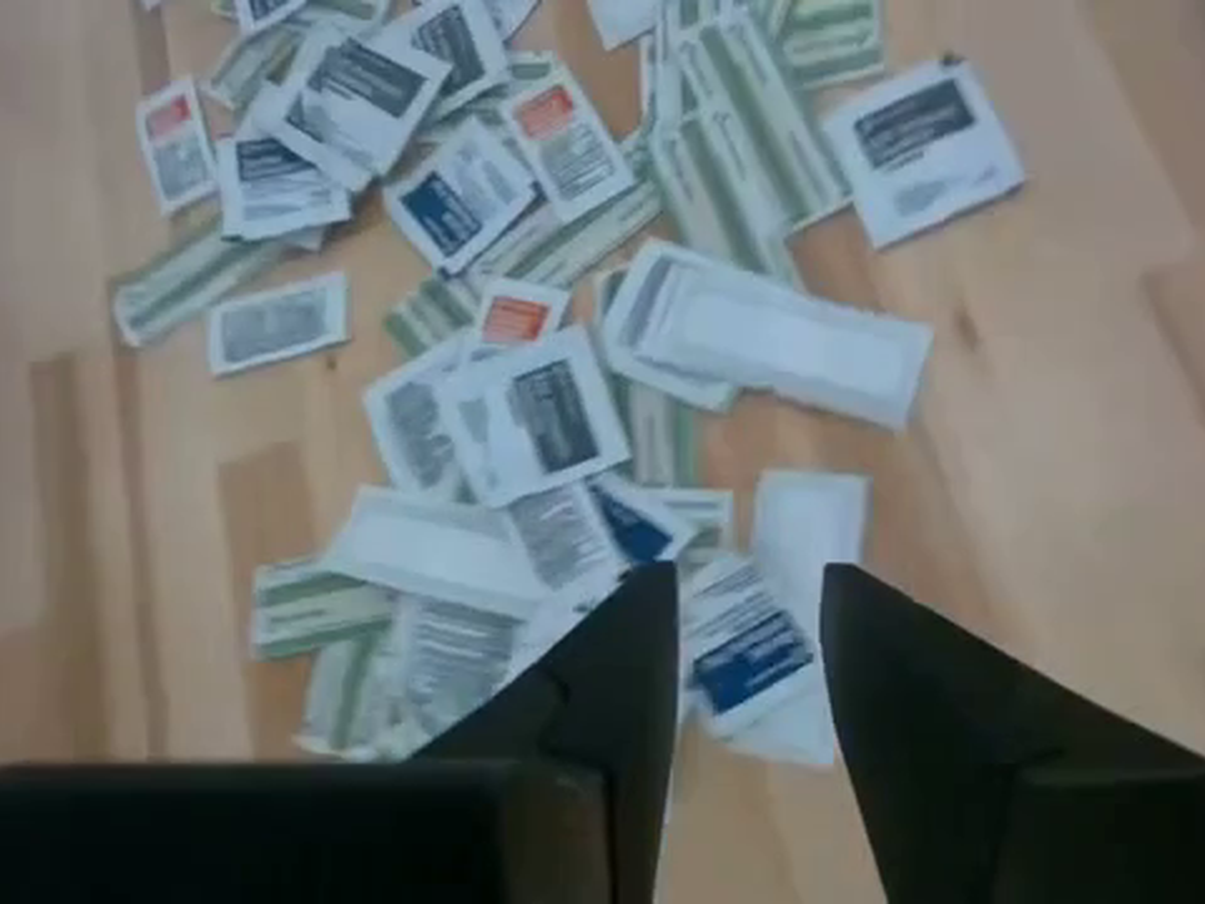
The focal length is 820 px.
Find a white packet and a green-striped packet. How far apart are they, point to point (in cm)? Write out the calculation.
White packet: at (525, 403), depth ≈ 27.9 cm
Green-striped packet: at (317, 606), depth ≈ 28.9 cm
Difference in the image plane ≈ 10.5 cm
Depth difference = 28.9 − 27.9 = 1.0 cm
Distance = √(difference in the image plane² + depth difference²) = √(10.5² + 1.0²) = 10.5 cm
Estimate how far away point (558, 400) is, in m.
0.278
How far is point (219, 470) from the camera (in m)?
0.314
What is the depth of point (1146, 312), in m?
0.248
